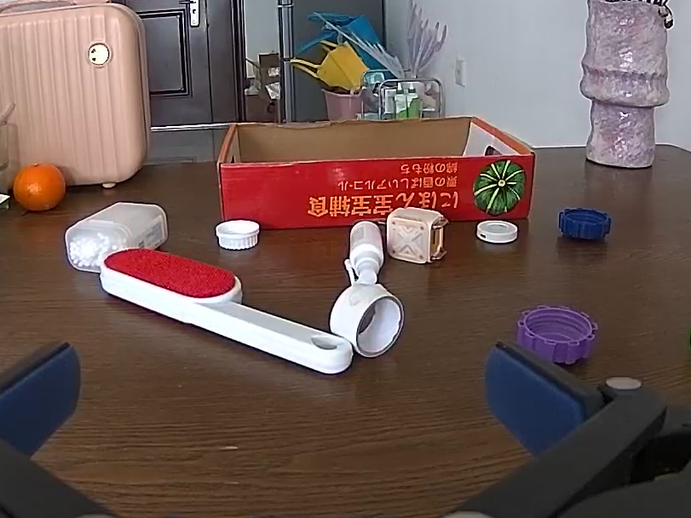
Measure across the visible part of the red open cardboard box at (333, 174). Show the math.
Real size: about 32.4 cm
Opposite edges: (218, 178), (534, 168)
Size in the image = sqrt((534 - 218)^2 + (178 - 168)^2) = 316 px
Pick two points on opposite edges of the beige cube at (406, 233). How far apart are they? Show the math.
Real size: about 5.1 cm
Opposite edges: (385, 231), (443, 239)
Size in the image = sqrt((443 - 385)^2 + (239 - 231)^2) = 59 px
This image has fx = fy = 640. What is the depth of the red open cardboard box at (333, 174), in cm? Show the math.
Distance from the camera = focal length * real size / size in the image = 640 * 32.4 / 316 = 65.6 cm
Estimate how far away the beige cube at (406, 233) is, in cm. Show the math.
Distance from the camera = focal length * real size / size in the image = 640 * 5.1 / 59 = 55.3 cm
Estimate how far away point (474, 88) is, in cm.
205.2
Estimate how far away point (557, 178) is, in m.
0.785
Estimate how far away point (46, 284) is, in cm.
52.9
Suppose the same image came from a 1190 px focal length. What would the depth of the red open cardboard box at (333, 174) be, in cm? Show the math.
Distance from the camera = focal length * real size / size in the image = 1190 * 32.4 / 316 = 122.0 cm
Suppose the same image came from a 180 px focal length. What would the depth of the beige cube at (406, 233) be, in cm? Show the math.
Distance from the camera = focal length * real size / size in the image = 180 * 5.1 / 59 = 15.6 cm
